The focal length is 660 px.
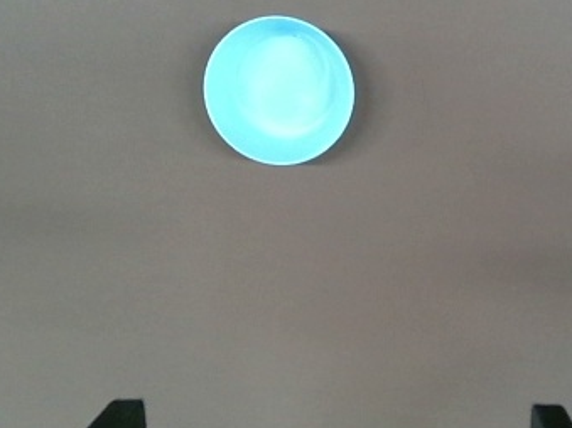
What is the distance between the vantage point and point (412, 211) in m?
0.59

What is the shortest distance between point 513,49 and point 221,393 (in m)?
0.43

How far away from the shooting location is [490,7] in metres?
0.52

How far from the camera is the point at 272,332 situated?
0.65 meters

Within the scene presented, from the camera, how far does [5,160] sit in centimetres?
61.9

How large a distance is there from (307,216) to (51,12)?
0.906 feet

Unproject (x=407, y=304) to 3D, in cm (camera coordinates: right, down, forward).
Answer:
(11.6, 8.6, 61.8)

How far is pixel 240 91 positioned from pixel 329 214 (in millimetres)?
135

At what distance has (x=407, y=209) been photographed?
588 mm

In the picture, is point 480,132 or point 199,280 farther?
point 199,280

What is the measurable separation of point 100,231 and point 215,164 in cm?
12.6

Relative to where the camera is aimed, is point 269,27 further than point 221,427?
No

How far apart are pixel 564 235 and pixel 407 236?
0.15 m

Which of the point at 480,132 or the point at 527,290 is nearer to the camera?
the point at 480,132

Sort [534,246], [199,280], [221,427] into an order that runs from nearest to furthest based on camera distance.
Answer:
[534,246] → [199,280] → [221,427]

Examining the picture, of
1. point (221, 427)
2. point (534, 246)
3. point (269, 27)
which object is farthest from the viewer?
point (221, 427)

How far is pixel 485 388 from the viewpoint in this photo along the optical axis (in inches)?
25.14

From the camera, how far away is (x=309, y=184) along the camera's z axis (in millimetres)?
592

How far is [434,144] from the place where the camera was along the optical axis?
0.57 m

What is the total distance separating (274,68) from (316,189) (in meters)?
0.11

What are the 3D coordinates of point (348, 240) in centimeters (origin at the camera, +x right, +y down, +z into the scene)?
(5.9, 2.4, 60.4)

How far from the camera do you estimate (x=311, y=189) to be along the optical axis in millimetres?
594

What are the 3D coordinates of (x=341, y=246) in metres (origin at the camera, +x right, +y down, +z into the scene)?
(0.053, 0.030, 0.608)
